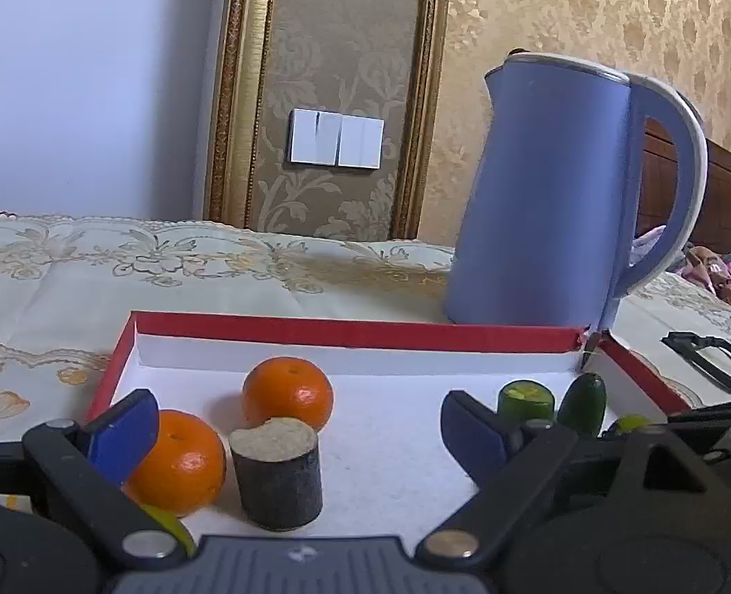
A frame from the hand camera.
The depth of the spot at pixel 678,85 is 145 cm.
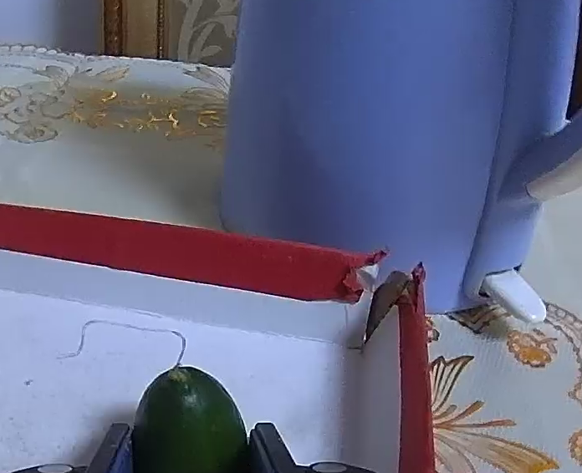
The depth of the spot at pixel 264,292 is 21 cm.
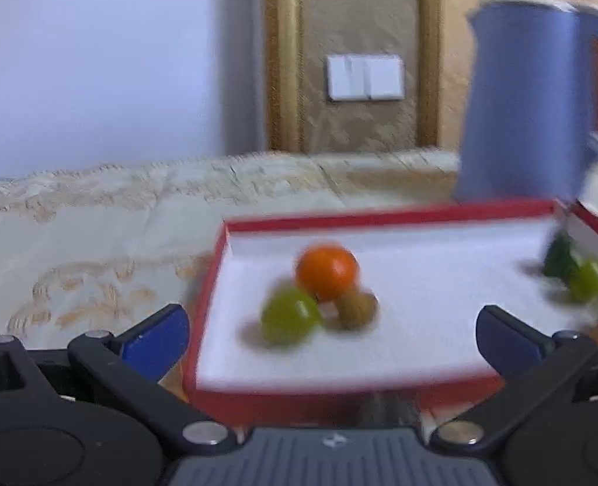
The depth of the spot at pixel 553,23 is 33 cm.
